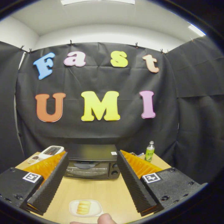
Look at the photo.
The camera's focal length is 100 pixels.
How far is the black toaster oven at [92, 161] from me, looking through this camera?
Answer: Approx. 44.2 cm.
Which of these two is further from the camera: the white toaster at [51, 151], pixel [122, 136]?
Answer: Pixel [122, 136].
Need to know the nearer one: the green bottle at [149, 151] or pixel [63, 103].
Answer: The green bottle at [149, 151].
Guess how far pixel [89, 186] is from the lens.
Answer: Approx. 39.8 cm.
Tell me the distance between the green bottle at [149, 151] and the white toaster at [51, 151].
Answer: Approx. 68.5 cm.
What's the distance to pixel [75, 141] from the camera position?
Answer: Approx. 80.5 cm.
